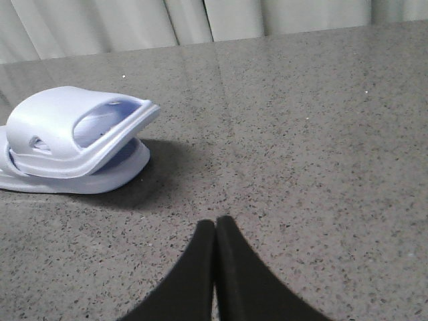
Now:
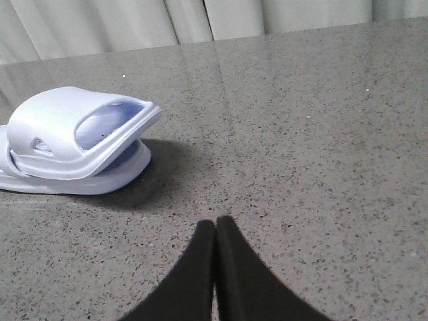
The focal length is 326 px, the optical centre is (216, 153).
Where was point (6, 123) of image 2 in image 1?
[5, 122]
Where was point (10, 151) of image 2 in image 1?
[9, 150]
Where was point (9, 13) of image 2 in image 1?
[9, 12]
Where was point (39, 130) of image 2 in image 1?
[38, 128]
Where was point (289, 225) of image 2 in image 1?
[288, 226]
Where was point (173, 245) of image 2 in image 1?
[172, 245]
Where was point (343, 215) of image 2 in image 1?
[341, 215]
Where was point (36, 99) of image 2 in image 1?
[36, 99]
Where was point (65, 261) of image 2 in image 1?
[64, 260]
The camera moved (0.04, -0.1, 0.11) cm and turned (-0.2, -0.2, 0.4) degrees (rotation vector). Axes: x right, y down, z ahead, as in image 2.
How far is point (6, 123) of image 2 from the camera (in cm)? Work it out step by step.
Same point in image 1: (5, 122)
Lens distortion: small
Corrected for the turn = (5, 122) rotated by (0.2, 0.2, -0.4) degrees = (6, 122)
Parallax in y = 122 - 123 = -1 px, too small to triangulate
Estimated depth ~ 52.8 cm
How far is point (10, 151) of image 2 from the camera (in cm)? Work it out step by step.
Same point in image 1: (9, 150)
Lens distortion: small
Corrected for the turn = (9, 150) rotated by (0.2, 0.2, -0.4) degrees = (11, 150)
Parallax in x = 11 - 10 = 1 px, too small to triangulate
Estimated depth ~ 32.8 cm
